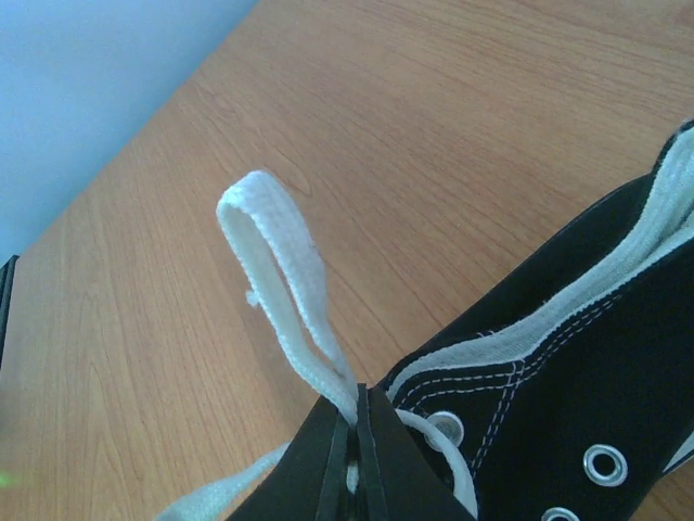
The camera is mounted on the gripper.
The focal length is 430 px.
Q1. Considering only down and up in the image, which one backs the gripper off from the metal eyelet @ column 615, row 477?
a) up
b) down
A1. a

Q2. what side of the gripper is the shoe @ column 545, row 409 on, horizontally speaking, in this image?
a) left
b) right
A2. b

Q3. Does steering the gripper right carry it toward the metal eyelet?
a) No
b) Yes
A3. b

